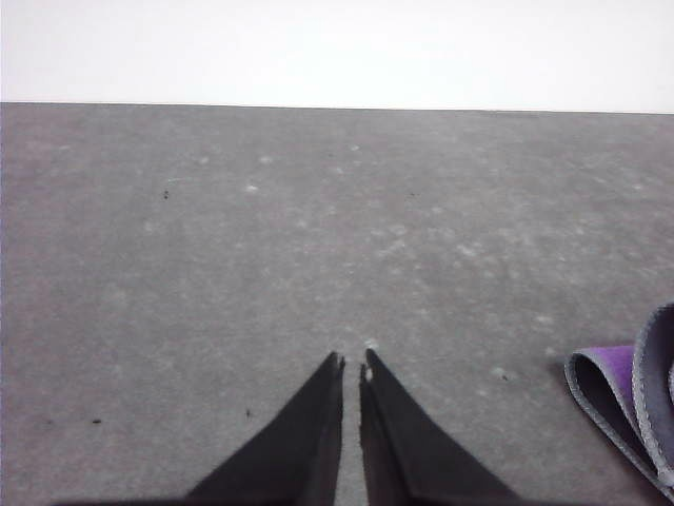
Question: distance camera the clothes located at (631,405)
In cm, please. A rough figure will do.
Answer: Depth: 25 centimeters.

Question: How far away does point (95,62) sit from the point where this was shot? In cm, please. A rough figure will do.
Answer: Roughly 63 centimeters.

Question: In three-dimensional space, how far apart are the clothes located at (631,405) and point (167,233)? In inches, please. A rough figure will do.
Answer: Straight line: 13 inches.

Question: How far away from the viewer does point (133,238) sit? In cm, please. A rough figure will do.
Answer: Roughly 38 centimeters from the viewpoint.

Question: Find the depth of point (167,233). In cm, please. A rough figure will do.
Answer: 39 centimeters from the camera.

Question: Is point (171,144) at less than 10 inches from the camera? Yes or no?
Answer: no

